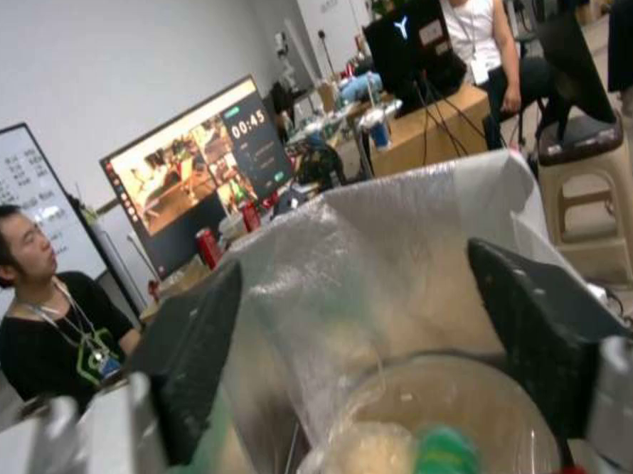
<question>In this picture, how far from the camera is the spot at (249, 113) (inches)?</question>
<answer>54.7 inches</answer>
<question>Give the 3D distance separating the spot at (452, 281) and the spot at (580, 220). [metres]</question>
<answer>1.729 metres</answer>
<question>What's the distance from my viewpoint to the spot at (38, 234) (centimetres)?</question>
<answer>138.4 centimetres</answer>
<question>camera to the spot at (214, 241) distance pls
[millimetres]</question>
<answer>1269 millimetres</answer>
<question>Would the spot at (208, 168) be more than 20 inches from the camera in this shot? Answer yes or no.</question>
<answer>yes</answer>
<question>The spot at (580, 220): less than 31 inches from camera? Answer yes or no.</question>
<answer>no</answer>
